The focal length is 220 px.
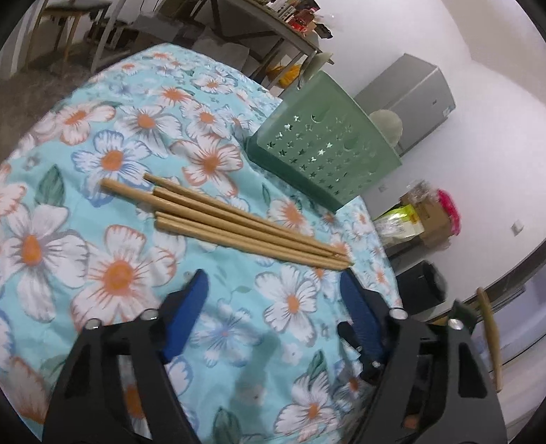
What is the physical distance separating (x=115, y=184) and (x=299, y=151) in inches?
8.20

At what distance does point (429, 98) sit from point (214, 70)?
2157mm

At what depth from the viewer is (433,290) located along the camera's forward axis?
112.4 centimetres

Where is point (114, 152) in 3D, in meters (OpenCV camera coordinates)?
(-0.117, -0.050, 0.121)

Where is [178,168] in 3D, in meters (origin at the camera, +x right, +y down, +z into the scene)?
(-0.078, -0.044, 0.162)

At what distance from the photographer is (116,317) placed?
0.083 m

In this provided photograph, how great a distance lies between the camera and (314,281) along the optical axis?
0.208 meters

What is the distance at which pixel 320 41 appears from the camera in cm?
157.2

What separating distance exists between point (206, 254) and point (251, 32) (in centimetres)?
197.0

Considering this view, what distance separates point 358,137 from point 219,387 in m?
0.282

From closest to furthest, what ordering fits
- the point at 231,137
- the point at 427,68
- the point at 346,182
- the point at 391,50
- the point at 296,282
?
the point at 296,282
the point at 231,137
the point at 346,182
the point at 427,68
the point at 391,50

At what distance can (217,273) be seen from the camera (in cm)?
14.3

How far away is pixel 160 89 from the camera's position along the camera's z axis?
19.1cm

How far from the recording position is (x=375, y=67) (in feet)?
5.688

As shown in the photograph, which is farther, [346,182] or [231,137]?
[346,182]

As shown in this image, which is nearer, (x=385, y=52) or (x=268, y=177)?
(x=268, y=177)

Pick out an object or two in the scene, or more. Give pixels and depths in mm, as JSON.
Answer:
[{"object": "floral tablecloth", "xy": [126, 274], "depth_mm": 99}, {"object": "green perforated utensil holder", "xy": [322, 151], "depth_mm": 259}]

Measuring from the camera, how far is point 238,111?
0.284 meters
